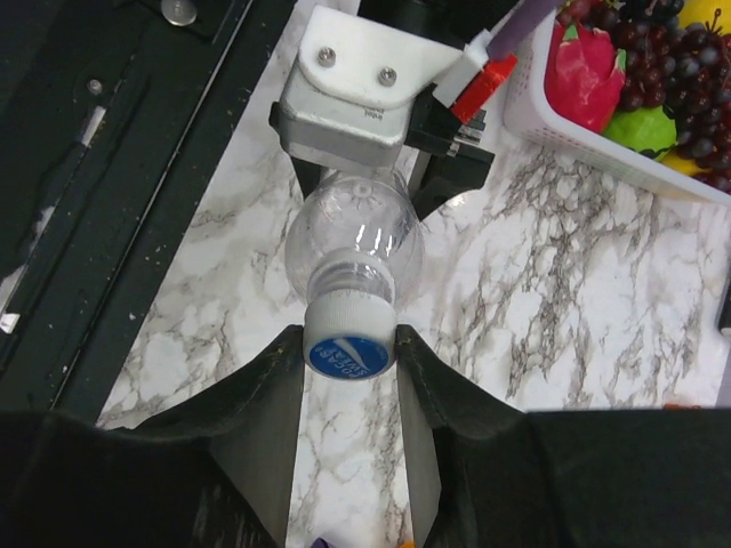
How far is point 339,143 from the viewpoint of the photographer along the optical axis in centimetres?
14.5

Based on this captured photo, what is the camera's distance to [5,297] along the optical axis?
0.352 meters

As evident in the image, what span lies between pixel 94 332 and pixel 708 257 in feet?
2.439

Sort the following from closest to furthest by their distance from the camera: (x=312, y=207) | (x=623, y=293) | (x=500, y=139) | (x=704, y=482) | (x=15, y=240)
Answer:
(x=704, y=482)
(x=312, y=207)
(x=15, y=240)
(x=500, y=139)
(x=623, y=293)

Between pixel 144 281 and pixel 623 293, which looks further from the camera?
pixel 623 293

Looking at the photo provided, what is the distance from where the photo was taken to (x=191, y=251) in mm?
399

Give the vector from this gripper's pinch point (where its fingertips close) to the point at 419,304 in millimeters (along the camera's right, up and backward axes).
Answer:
(59, -9, -320)

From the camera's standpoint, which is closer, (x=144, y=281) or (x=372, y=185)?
(x=372, y=185)

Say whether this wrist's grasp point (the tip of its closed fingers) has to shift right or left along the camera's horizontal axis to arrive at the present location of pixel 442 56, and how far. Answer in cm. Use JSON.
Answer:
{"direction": "right", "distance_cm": 3.0}

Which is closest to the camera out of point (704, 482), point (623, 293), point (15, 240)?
point (704, 482)

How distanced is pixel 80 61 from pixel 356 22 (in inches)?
13.53

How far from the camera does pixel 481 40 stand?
127 millimetres

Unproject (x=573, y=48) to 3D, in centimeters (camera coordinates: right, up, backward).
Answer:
(19.9, 22.1, -43.0)

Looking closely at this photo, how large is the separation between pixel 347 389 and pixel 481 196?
0.253 meters

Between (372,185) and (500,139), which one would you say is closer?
(372,185)

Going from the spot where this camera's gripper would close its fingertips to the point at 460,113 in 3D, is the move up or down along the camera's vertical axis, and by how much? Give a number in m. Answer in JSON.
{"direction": "up", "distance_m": 0.069}

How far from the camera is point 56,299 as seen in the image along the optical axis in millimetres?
365

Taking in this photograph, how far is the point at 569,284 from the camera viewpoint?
0.533 metres

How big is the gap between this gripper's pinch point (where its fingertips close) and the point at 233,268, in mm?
288

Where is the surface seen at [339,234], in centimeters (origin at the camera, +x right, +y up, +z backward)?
(-1.1, 1.6, -16.9)

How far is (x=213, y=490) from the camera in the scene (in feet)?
0.201

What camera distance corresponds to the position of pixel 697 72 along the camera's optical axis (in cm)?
45.3

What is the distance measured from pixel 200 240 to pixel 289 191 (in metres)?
0.094

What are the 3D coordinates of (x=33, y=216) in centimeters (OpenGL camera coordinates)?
(-27.1, 4.9, -35.9)

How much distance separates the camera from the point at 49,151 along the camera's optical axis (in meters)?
0.363

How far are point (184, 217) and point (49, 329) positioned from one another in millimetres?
141

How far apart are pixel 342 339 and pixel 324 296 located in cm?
1.7
